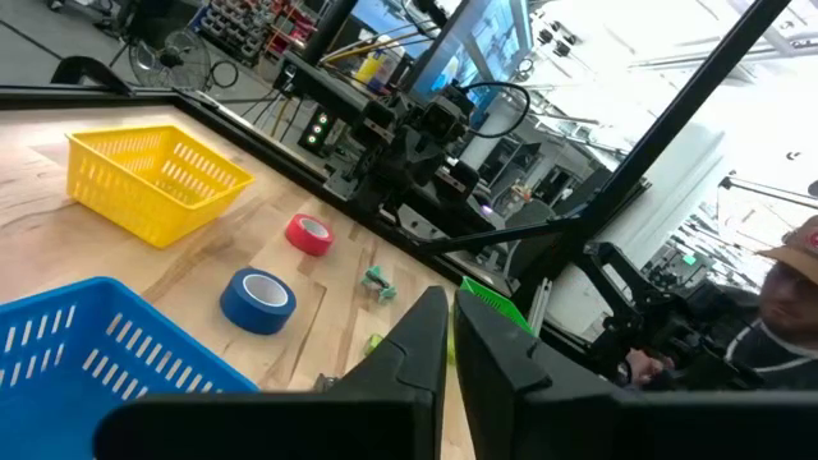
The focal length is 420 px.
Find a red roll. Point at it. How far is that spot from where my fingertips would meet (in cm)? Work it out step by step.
Where the fingertips would meet: at (451, 307), depth ≈ 11.0 cm
Red roll: at (308, 233), depth ≈ 59.8 cm
Forward = object depth − fingertip depth = 59.8 − 11.0 = 48.8 cm
Right of the fingertips ≈ -16.0 cm
Down from the fingertips ≈ -2.1 cm
Distance = √(forward² + right² + down²) = √(48.8² + (-16.0)² + (-2.1)²) = 51.4 cm
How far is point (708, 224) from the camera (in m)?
3.895
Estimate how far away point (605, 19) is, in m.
3.924
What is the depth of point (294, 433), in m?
0.036
